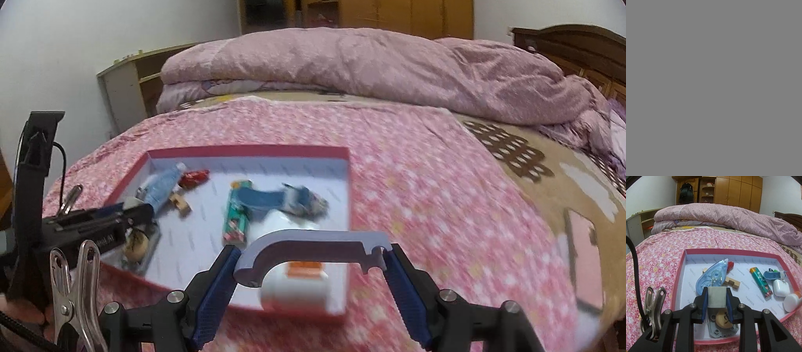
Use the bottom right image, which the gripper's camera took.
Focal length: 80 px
distance from camera to the grey block at (717, 297):
10 centimetres.
the white case at (781, 287) distance to camera:
14 centimetres.
larger camera distance the blue correction tape at (711, 276) or the folded pink quilt at (726, 216):
The folded pink quilt.
farther of the green lighter at (760, 283) and the point at (710, 264):
The point at (710, 264).
the red-rimmed box at (679, 268) camera distance:
14 centimetres.
the small red toy at (730, 265) depth (from camera):
18 centimetres.
real distance the green lighter at (760, 283) to the white case at (781, 287):
6 centimetres.
